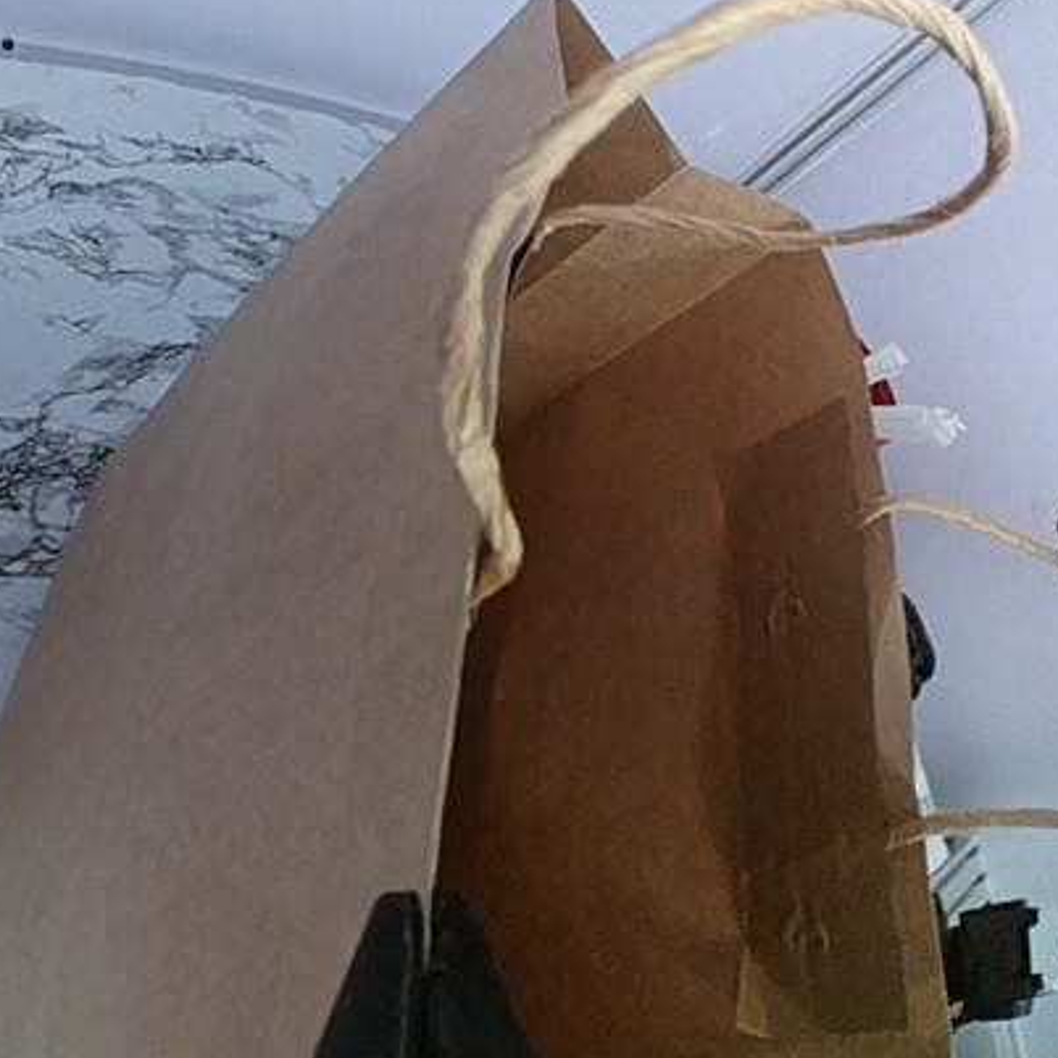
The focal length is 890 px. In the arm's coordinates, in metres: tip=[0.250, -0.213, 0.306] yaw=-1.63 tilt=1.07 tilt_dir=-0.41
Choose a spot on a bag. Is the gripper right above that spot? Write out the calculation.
Bag: at (261, 730)
Spot straight below the gripper: (41, 915)
Error right in the picture: about -0.005 m (as if seen from straight overhead; perspective puts the point's pixel right of the landing spot)
Error up in the picture: about 0.032 m
Picture right, in the arm's axes = (cos(yaw), sin(yaw)) = (cos(-1.63), sin(-1.63)) = (-0.059, -0.998)
Picture up, in the arm's axes = (-sin(yaw), cos(yaw)) = (0.998, -0.059)
Move = error right * picture right + error up * picture up = -0.005 * (-0.059, -0.998) + 0.032 * (0.998, -0.059) = (0.032, 0.003) m
Goal = tip + move = (0.250, -0.213) + (0.032, 0.003) = (0.282, -0.210) m
Distance to move = sqrt(0.032^2 + 0.003^2) = 0.032 m
Lined up (within 0.02 m)? 0.032 >= 0.02, so no
